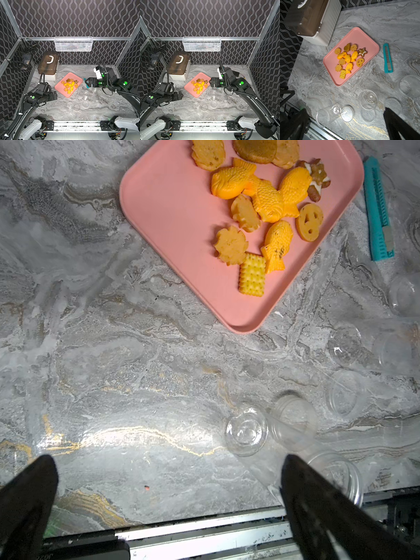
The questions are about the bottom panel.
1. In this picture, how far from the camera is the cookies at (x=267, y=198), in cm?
approximately 29.1 centimetres
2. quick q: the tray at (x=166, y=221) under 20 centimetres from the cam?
no
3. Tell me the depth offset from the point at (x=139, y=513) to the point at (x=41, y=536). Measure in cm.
approximately -18.2 centimetres
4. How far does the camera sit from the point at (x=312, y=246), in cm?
approximately 33.8 centimetres
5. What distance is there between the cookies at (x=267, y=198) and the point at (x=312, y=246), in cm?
approximately 9.1 centimetres
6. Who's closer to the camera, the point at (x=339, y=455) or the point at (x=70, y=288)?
the point at (x=70, y=288)
